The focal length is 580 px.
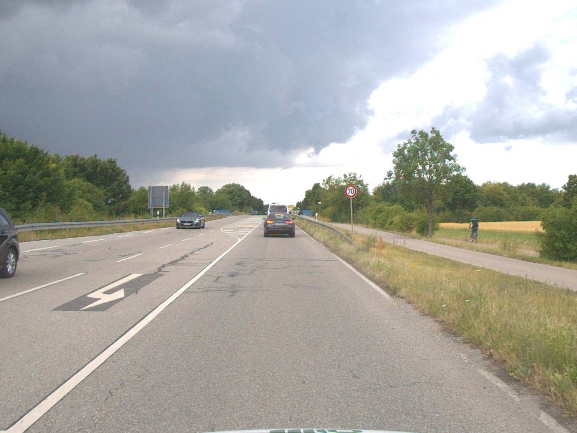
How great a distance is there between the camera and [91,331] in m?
7.29

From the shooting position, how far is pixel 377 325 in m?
8.04

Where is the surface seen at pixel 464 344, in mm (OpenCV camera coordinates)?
(2046, 1419, 6795)

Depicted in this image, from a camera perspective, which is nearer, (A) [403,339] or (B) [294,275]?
(A) [403,339]

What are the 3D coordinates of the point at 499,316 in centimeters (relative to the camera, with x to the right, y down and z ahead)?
(272, 123, 754)

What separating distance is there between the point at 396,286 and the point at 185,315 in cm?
434

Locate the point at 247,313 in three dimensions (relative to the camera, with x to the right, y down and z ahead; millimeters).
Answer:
(-606, 1382, 8704)

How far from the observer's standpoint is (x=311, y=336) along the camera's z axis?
7.14m

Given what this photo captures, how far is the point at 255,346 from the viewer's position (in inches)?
261

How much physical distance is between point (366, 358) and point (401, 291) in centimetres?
476

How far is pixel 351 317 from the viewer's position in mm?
8562

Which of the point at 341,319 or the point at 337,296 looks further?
the point at 337,296

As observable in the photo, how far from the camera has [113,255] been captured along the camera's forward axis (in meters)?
19.2

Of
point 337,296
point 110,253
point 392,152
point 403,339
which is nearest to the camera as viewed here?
point 403,339

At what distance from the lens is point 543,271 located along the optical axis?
15.6 meters

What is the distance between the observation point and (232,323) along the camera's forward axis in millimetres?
7979

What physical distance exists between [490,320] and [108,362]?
4.56m

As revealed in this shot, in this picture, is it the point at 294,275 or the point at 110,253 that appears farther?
the point at 110,253

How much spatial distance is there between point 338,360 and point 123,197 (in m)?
70.1

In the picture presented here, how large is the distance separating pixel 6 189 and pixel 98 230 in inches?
352

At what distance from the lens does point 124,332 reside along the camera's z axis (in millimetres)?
7360

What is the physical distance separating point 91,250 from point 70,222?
17.3 m

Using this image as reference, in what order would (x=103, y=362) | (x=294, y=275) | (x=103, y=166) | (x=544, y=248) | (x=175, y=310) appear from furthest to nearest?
(x=103, y=166), (x=544, y=248), (x=294, y=275), (x=175, y=310), (x=103, y=362)
